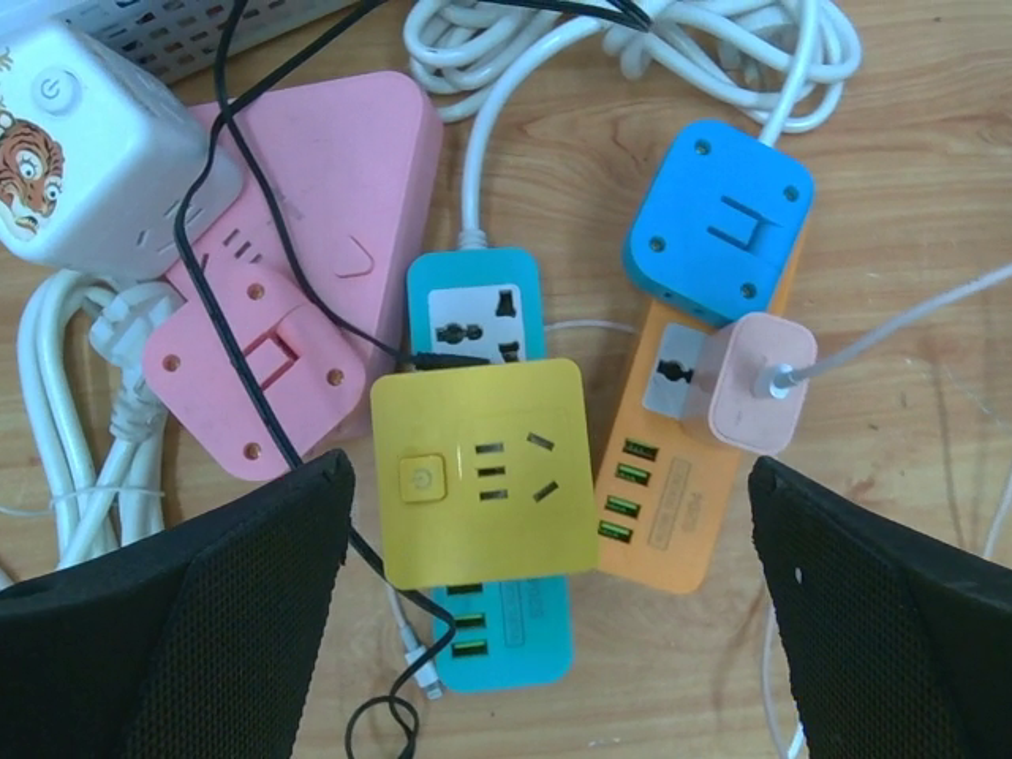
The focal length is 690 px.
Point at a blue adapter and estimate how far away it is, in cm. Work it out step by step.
Position in the image: (717, 230)
Edges: (681, 308), (761, 143)
Apparent size = √((761 - 681)² + (308 - 143)²) = 183 px
True size ≈ 6.7 cm
Depth = focal length × true size / apparent size = 690 × 6.7 / 183 = 25.3 cm
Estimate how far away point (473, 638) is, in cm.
24.0
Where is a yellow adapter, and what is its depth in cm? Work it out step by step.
Position in the image: (489, 513)
Edges: (474, 368), (494, 580)
Apparent size = √((494 - 474)² + (580 - 368)²) = 213 px
True size ≈ 5.8 cm
Depth = focal length × true size / apparent size = 690 × 5.8 / 213 = 18.8 cm
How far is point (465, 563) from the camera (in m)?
0.18
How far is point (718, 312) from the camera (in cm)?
23.5
